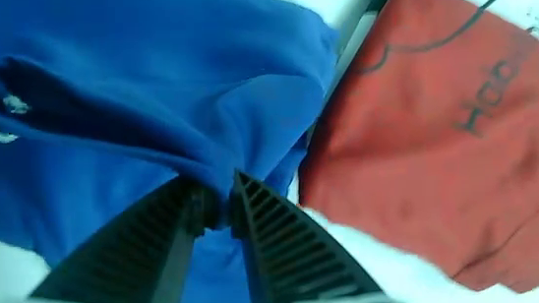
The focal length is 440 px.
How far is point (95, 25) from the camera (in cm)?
23.4
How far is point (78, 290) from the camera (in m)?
0.08
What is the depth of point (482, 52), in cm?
23.7
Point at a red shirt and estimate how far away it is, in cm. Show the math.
Pixel: (430, 137)
Endpoints: (408, 252), (518, 26)
Size in the image = sqrt((518 - 408)**2 + (252 - 26)**2) = 251 px
Actual size ~ 13.8 cm
Distance from the camera = focal length * actual size / size in the image = 440 * 13.8 / 251 = 24.2 cm
